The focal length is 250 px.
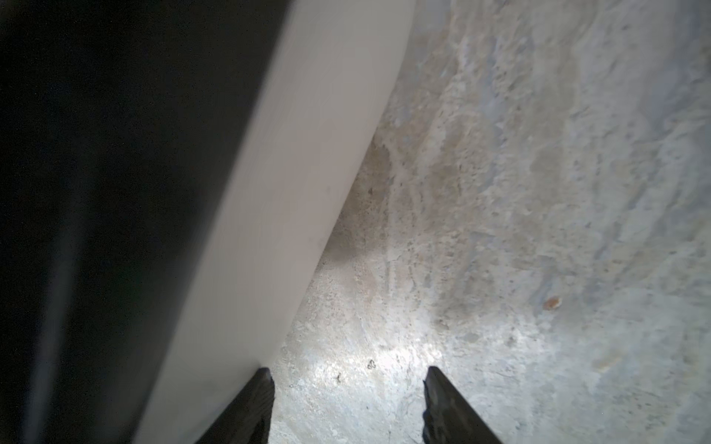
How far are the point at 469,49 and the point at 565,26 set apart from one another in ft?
0.094

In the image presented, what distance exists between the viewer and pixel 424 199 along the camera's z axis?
0.108m

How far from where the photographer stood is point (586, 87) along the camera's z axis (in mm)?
84

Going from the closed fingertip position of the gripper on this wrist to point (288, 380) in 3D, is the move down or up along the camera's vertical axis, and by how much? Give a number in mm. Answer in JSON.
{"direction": "down", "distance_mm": 32}

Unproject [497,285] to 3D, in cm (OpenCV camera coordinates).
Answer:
(6.5, 1.9, 10.5)

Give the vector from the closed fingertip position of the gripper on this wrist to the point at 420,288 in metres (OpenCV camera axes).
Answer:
(0.037, -0.028, 0.021)

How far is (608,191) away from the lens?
0.088 metres

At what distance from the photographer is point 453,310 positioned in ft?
0.370

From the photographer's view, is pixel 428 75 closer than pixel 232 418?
No

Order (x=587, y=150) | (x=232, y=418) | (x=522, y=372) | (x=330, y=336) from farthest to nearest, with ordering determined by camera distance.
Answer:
(x=330, y=336)
(x=522, y=372)
(x=587, y=150)
(x=232, y=418)

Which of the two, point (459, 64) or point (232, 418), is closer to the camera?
point (232, 418)

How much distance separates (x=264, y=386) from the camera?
81mm

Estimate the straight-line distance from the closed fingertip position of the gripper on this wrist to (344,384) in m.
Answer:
0.053

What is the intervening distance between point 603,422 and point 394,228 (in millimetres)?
113

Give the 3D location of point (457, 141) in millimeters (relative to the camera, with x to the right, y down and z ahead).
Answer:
(46, -36, 99)

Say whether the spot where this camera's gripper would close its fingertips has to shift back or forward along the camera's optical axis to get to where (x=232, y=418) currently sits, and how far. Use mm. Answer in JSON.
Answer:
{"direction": "back", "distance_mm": 28}

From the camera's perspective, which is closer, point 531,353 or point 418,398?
point 531,353

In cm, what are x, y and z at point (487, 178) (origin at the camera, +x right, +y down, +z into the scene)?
(5.7, -2.2, 9.9)

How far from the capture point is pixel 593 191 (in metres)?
0.089

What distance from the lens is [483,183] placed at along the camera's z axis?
0.326 feet

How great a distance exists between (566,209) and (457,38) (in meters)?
0.072

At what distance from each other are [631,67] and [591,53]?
1.2 cm

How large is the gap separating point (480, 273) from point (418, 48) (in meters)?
0.090

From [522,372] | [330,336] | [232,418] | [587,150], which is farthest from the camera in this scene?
[330,336]

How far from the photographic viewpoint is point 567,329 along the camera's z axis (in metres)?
0.100

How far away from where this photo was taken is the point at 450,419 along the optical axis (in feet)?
0.220
